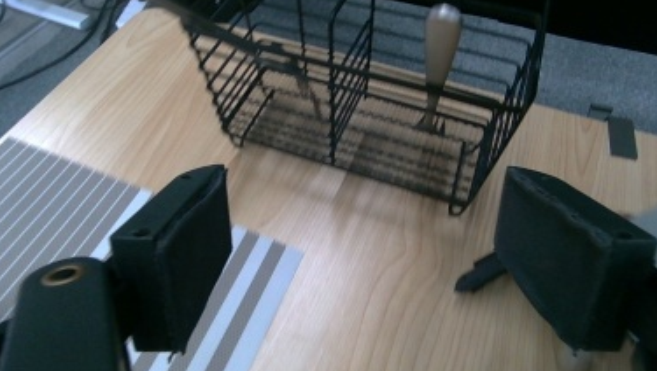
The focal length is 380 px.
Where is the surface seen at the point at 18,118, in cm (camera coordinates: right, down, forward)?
(-99.9, -21.7, 125.3)

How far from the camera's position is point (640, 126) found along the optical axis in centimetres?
113.5

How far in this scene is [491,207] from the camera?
11.76 inches

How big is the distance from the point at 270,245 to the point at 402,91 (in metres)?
0.189

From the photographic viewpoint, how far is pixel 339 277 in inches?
10.77

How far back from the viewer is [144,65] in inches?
15.82

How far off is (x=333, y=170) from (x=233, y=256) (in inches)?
4.19

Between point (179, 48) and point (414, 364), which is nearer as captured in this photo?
point (414, 364)

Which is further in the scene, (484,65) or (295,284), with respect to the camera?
(484,65)

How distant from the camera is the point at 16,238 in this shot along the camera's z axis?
30.2 centimetres

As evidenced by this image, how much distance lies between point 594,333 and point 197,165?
310 mm

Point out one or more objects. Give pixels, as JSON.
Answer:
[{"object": "basket", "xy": [363, 97]}]

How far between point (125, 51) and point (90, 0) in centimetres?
148.5

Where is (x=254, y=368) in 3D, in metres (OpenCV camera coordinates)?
(-0.047, 0.119, 0.244)

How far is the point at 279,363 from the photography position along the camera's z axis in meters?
0.245

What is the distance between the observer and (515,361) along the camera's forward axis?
0.240 meters

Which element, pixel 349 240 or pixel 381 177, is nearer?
pixel 349 240

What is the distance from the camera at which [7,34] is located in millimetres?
1485
